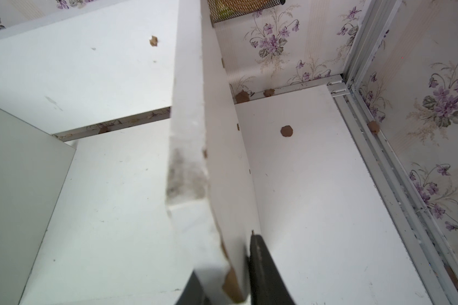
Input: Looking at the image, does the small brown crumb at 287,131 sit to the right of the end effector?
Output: Yes.
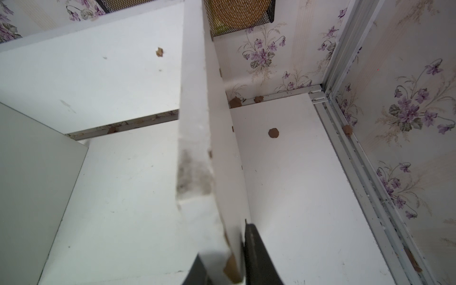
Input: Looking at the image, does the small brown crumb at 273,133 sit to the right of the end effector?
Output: Yes.
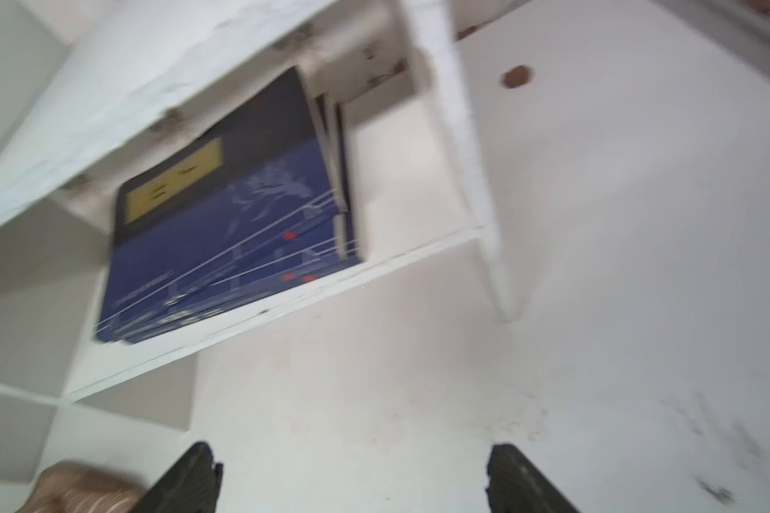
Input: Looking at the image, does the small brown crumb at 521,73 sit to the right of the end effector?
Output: Yes.
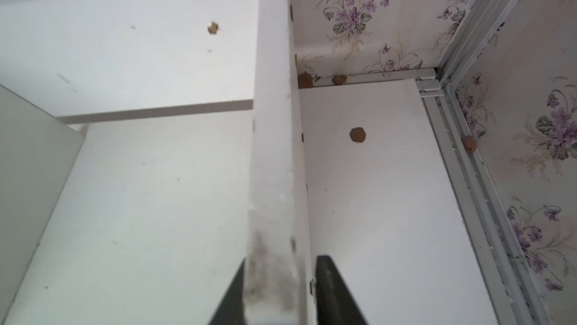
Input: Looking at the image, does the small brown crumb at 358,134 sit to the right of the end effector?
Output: Yes.
